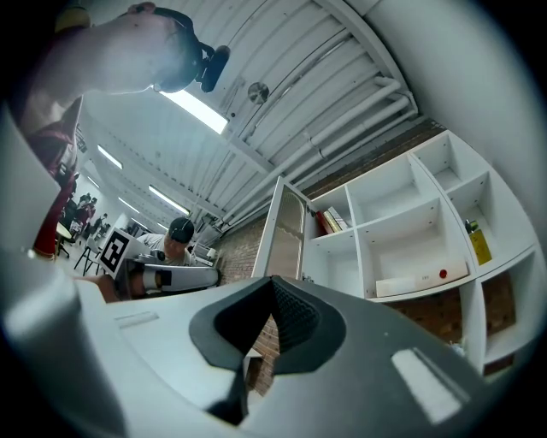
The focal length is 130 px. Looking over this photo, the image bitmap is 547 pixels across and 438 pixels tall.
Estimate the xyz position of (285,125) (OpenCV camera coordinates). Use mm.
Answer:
(147, -1097, 1390)

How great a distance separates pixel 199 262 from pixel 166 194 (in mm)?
2099

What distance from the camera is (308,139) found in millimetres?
1160

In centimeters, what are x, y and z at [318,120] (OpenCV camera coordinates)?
(51.7, -110.2, 125.8)

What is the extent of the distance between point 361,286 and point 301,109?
167.2cm

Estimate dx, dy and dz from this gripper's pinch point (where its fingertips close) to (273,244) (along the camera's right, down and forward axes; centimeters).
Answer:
(0.7, 7.9, 46.8)

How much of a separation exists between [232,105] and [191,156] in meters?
1.24

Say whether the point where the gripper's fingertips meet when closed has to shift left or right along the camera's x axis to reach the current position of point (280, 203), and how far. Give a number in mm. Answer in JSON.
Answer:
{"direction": "right", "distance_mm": 45}

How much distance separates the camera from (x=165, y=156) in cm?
201.8

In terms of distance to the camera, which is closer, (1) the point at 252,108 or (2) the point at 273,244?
(2) the point at 273,244

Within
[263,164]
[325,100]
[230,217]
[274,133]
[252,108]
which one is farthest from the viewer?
[230,217]

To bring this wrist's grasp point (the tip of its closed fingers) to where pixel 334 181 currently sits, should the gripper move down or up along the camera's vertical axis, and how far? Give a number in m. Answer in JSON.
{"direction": "up", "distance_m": 0.410}

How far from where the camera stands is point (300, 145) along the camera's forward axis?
155.8cm

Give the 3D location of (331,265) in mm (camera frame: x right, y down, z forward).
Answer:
(375, 331, 771)

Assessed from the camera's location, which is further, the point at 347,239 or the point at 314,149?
the point at 314,149

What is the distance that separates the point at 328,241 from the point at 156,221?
6.30m

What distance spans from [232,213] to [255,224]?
0.50m

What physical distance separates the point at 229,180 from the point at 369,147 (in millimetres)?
2207

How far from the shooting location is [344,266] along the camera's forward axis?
2.306 ft

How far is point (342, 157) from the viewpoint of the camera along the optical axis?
3.940 feet

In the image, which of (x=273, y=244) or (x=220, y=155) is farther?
(x=220, y=155)

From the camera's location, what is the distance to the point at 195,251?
2460mm

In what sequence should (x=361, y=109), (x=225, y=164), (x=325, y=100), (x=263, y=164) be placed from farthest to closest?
(x=225, y=164) > (x=263, y=164) > (x=325, y=100) > (x=361, y=109)

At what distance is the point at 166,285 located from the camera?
0.12 meters

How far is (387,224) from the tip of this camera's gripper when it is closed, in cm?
64.1

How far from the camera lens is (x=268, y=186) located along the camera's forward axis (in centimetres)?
179.1

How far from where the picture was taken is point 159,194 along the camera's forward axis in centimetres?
243.8
